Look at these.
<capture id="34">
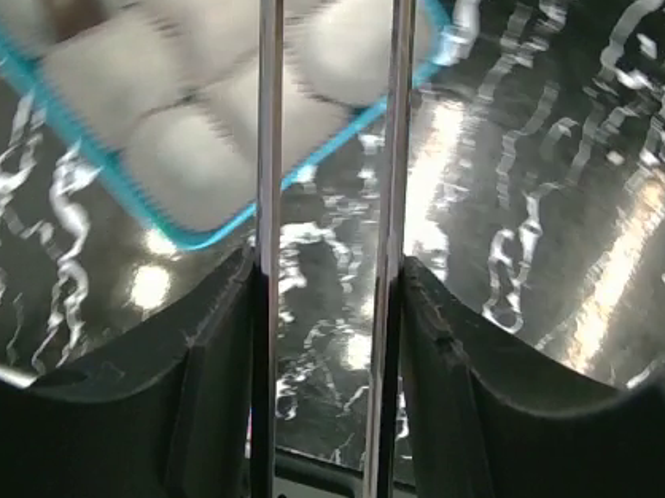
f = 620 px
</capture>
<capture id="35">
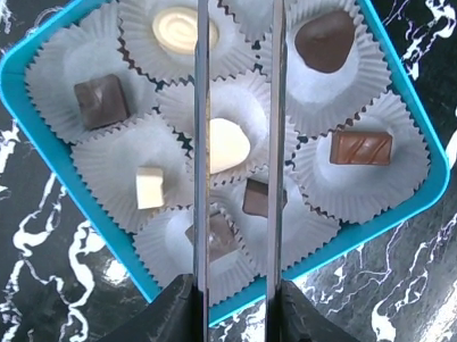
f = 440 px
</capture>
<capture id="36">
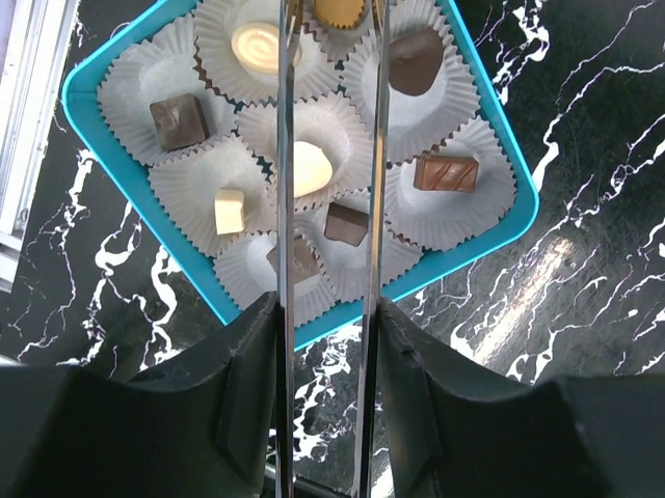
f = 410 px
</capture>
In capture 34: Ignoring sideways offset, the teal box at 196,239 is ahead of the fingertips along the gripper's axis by 114 millimetres.
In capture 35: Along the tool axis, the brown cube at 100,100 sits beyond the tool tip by 142 millimetres.
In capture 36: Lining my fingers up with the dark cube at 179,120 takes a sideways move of 86 millimetres left.
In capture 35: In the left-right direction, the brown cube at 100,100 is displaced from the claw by 83 millimetres left.
